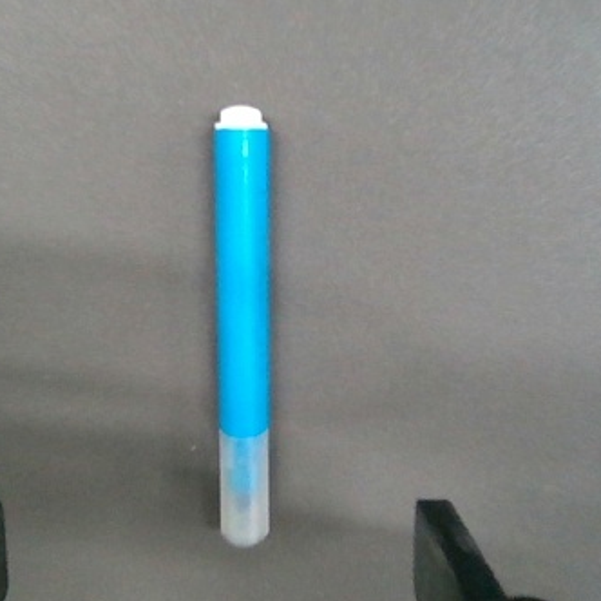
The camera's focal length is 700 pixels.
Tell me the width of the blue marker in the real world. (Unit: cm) 1.5
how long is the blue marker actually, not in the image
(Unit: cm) 13.7
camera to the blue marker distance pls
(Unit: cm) 20.1
